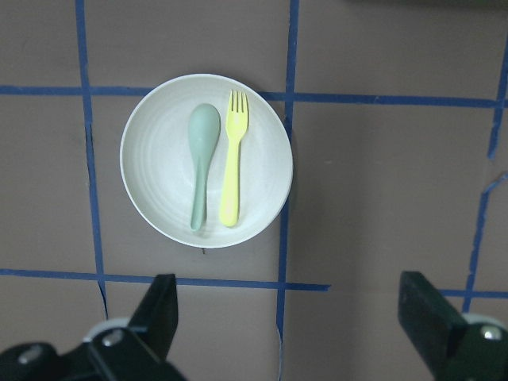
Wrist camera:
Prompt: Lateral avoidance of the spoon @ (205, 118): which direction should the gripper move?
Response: Right

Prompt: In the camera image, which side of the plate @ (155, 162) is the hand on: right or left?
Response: Right

